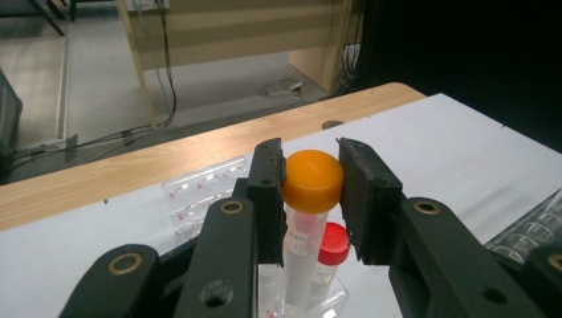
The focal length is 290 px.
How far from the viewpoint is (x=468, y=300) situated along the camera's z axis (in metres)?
0.05

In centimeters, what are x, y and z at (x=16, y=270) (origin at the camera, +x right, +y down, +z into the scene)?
(-23.4, 9.9, 25.4)

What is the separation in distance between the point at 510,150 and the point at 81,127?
6.054ft

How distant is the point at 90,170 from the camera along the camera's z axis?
14.98 inches

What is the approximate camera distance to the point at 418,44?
1.17 meters

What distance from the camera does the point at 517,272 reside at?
6.0 cm

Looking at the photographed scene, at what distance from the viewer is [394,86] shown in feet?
2.04

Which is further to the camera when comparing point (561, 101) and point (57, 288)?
point (561, 101)

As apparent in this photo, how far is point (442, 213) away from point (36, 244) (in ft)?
1.14

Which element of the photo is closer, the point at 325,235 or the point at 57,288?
the point at 325,235

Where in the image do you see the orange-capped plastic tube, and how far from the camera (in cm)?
(312, 182), 9.7 cm

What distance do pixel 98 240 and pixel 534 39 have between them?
3.592 ft

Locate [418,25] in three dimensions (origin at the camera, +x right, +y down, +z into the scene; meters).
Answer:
(0.554, -0.538, 1.153)

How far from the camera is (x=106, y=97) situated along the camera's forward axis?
1.83 m

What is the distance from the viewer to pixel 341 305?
0.19 m

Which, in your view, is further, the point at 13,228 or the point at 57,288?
the point at 13,228

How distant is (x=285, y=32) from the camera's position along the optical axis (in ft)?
5.12

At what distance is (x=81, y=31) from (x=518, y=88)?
11.187 ft
